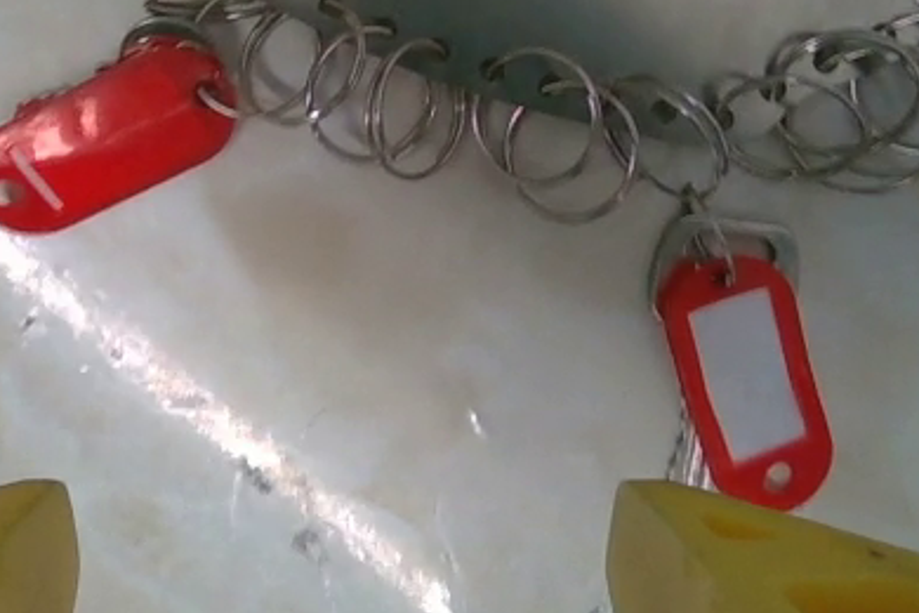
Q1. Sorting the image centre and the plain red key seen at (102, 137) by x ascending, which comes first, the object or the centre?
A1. the object

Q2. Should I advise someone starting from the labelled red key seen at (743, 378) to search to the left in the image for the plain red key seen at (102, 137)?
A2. yes

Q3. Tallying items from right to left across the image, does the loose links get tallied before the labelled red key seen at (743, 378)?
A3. no

